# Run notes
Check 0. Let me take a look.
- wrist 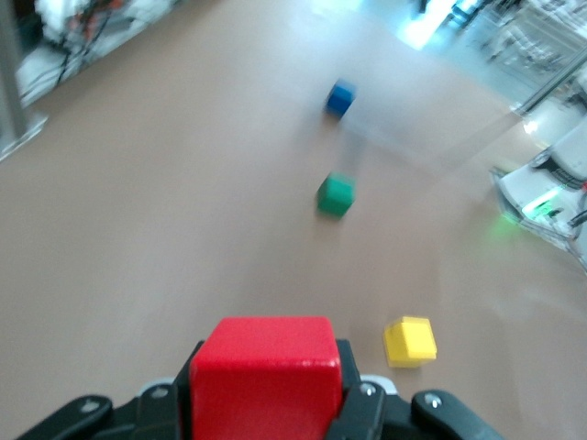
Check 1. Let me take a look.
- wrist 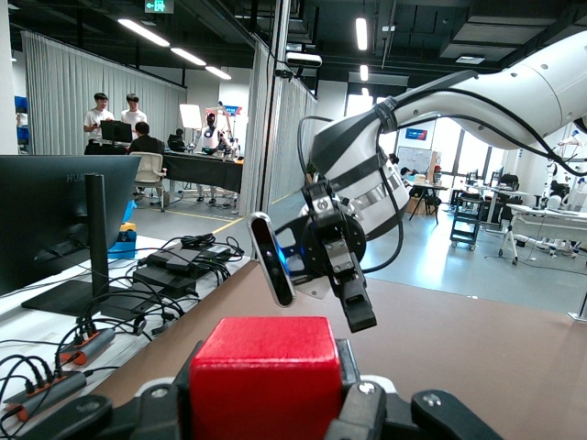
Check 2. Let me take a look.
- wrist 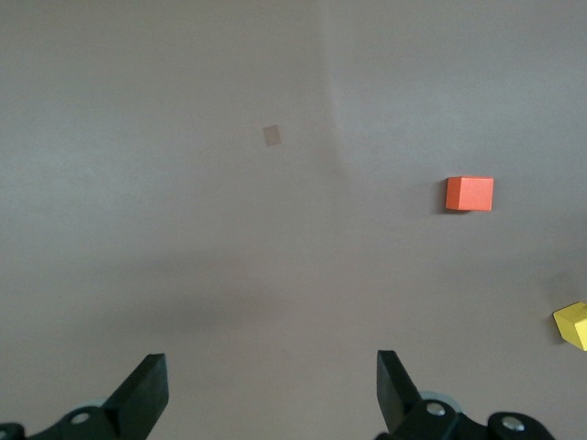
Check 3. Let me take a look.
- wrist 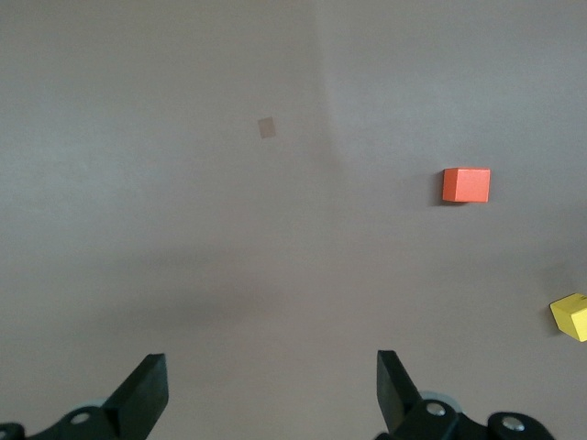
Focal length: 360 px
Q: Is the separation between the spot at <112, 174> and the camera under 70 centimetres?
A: yep
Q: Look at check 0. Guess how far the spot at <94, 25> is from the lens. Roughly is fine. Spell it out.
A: sixty-five centimetres
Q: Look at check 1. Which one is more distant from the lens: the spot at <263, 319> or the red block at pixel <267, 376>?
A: the spot at <263, 319>
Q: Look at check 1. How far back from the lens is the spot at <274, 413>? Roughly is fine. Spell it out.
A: eleven centimetres
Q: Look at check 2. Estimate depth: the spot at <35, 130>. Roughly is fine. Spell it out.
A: fifty-five centimetres
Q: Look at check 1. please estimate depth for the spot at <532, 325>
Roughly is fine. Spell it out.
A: one hundred fourteen centimetres
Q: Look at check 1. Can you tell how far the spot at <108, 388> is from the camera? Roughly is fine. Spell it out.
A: sixty-three centimetres
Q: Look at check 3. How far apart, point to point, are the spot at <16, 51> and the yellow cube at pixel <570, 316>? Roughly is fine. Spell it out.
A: ninety-four centimetres
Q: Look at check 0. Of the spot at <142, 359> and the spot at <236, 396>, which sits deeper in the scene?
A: the spot at <142, 359>
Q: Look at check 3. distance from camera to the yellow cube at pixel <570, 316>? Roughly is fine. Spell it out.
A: fifty-four centimetres
